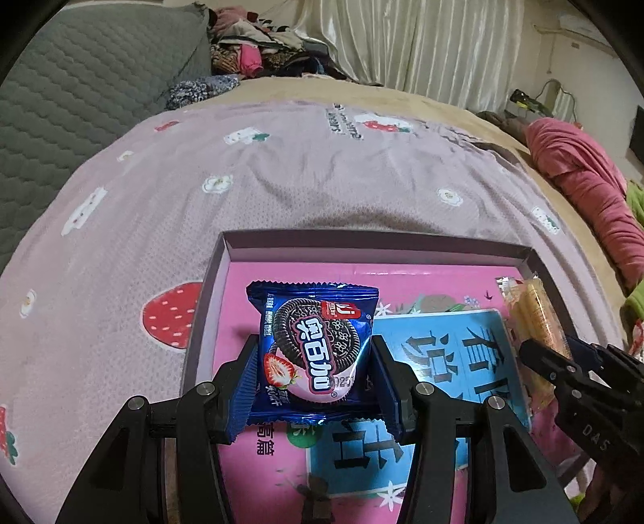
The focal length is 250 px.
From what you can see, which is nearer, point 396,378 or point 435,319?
point 396,378

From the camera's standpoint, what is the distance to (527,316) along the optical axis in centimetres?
13.2

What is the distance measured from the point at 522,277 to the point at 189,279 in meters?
0.317

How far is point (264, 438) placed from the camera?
11.5cm

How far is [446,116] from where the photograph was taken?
2.324 ft

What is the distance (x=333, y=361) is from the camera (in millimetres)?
102

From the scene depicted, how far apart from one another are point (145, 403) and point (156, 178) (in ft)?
0.972

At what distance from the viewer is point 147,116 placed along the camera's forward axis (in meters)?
0.544

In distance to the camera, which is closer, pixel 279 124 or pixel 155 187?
pixel 155 187

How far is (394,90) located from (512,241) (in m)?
1.178

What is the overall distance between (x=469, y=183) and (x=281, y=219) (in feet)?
0.905

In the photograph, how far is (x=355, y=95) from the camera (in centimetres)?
72.2

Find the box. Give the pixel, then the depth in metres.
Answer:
[362, 247], 0.188 metres

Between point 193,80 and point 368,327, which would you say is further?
point 193,80

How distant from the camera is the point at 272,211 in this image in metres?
0.219

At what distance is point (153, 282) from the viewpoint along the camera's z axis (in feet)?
0.547

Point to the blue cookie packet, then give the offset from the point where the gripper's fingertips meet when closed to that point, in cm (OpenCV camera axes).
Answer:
[317, 346], offset (0.0, -0.4, -2.5)

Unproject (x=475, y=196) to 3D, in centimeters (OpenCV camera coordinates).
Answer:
(21.1, -10.6, 27.1)

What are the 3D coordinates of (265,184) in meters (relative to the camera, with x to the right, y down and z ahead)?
(-0.055, -0.096, 0.244)
